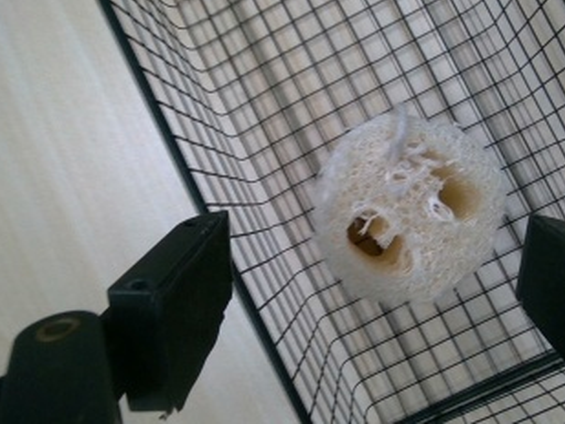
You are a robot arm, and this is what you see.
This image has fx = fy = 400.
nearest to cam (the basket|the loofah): The loofah
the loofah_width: 0.059 metres
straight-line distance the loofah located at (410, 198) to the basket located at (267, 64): 0.127 metres
